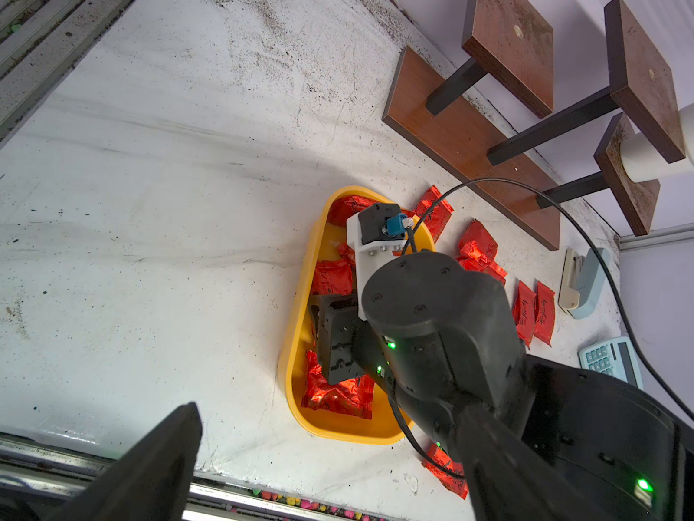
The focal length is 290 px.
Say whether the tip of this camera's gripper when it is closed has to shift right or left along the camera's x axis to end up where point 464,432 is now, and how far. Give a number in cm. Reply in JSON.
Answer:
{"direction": "right", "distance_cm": 4.2}

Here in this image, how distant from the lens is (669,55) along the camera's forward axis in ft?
1.58

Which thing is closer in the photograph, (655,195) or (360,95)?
(360,95)

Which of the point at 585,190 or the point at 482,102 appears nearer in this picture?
the point at 585,190

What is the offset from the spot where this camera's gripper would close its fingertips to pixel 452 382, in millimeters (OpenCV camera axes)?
(58, 9, 56)

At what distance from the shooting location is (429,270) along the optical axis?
167mm

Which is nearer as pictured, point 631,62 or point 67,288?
point 67,288

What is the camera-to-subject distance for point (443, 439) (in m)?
0.18

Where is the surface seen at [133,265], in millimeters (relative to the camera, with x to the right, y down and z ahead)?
(-201, 4, 266)

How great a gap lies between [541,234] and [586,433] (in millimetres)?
563

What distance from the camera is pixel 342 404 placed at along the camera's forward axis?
0.32 metres

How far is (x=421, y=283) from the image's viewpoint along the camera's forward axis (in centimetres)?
16.2

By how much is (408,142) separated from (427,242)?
195 mm

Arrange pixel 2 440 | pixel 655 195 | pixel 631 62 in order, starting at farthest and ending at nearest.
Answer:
pixel 655 195 > pixel 631 62 > pixel 2 440

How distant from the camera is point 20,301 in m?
0.22

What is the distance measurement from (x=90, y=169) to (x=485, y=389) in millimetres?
356

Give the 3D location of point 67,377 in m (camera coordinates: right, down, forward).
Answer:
(-0.232, 0.091, 0.231)

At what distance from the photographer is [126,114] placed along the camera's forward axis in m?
0.28

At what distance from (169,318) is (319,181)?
0.751 ft

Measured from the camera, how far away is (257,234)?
33.1cm

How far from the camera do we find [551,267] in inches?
25.41

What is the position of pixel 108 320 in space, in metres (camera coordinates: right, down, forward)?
(-0.213, 0.050, 0.251)

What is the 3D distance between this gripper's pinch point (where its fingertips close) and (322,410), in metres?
0.24

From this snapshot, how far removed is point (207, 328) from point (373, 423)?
0.656ft

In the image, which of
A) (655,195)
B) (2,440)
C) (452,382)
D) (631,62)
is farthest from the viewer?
(655,195)

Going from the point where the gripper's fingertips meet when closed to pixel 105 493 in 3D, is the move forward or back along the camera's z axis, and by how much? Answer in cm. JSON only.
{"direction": "back", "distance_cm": 3.7}

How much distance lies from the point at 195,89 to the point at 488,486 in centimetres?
40.0
